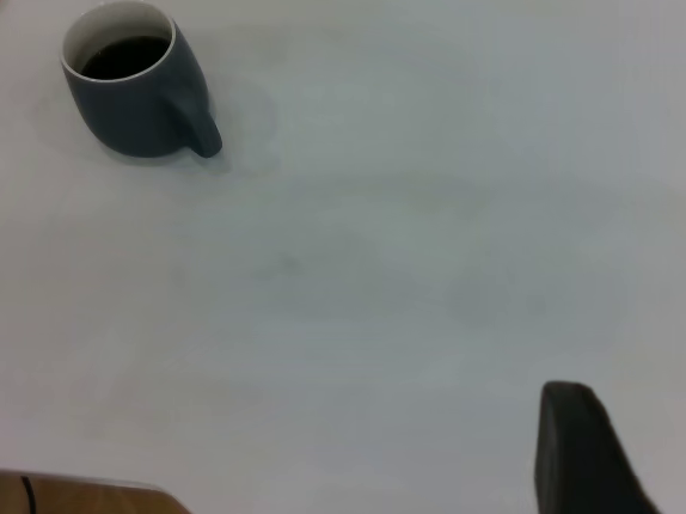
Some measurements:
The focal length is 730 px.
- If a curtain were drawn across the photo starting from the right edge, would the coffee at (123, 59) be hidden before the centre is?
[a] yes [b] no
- [b] no
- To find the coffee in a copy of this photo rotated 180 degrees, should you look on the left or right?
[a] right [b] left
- [a] right
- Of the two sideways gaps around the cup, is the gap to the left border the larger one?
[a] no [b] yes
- [a] no
